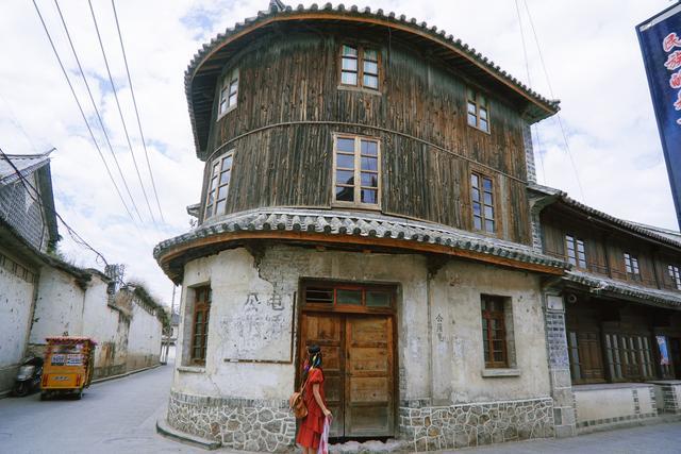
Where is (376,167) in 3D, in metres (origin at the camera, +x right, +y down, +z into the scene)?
(0.81, -1.35, 10.21)

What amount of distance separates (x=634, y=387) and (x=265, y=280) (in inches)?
477

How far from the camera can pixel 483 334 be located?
1061 cm

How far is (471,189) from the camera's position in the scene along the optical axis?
38.7 ft

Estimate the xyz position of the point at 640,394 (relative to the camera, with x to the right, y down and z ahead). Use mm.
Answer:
(9144, 5132, 13758)

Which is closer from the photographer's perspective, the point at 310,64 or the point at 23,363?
the point at 310,64

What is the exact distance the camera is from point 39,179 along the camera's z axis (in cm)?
2338

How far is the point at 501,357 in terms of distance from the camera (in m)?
10.8

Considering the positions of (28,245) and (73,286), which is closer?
(28,245)

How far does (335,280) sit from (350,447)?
3.05 meters

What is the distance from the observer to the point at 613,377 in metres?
14.4

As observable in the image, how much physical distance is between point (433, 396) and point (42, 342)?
16242 millimetres

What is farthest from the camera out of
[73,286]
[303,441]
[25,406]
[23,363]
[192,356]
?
[73,286]

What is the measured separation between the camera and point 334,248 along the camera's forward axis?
29.6 feet

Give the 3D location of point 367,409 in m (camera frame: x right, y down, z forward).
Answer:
(0.53, 3.60, 8.88)

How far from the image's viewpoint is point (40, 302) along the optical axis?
1823 centimetres

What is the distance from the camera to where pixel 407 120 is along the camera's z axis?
10.9 metres

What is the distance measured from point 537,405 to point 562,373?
129cm

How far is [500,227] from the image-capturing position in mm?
12172

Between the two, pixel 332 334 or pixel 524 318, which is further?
pixel 524 318

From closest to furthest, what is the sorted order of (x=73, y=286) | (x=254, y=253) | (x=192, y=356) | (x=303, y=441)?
(x=303, y=441)
(x=254, y=253)
(x=192, y=356)
(x=73, y=286)

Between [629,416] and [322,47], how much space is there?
13.5m

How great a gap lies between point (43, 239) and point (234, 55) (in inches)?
807
